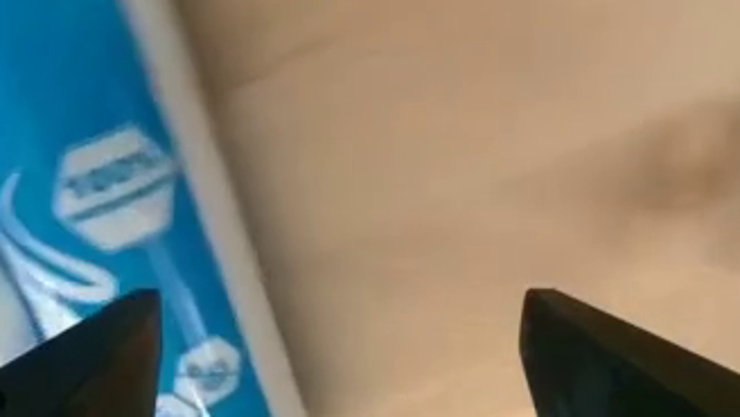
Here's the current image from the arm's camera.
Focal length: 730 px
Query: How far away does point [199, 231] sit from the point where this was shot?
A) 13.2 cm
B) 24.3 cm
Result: A)
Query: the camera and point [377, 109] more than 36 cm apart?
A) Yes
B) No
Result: B)
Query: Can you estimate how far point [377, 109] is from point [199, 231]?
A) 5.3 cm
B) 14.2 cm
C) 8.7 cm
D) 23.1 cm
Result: A)
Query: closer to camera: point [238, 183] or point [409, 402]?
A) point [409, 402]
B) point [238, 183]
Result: B)
